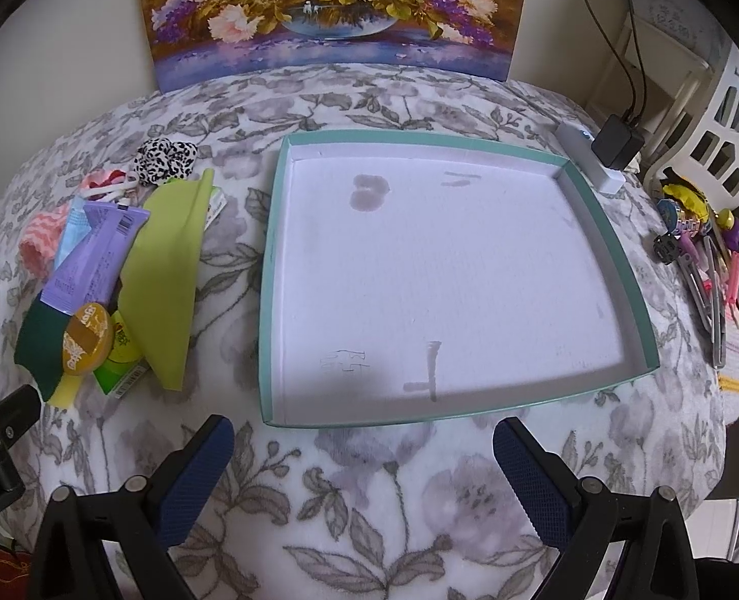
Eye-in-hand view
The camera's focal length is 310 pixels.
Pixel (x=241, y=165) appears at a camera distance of 10in.
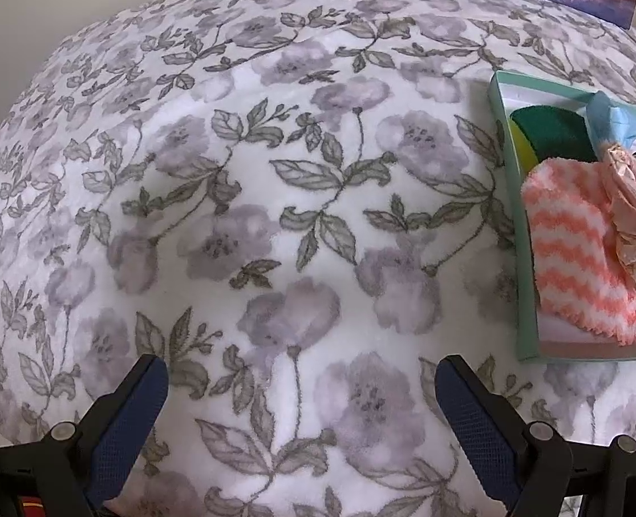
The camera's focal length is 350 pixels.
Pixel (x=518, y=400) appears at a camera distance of 7in.
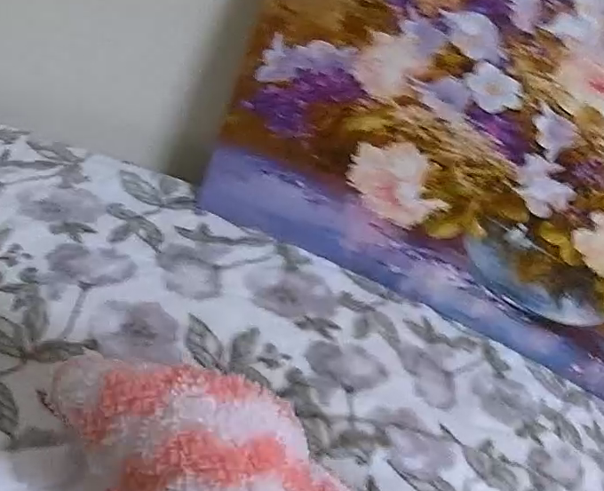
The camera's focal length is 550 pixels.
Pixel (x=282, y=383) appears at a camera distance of 15in.
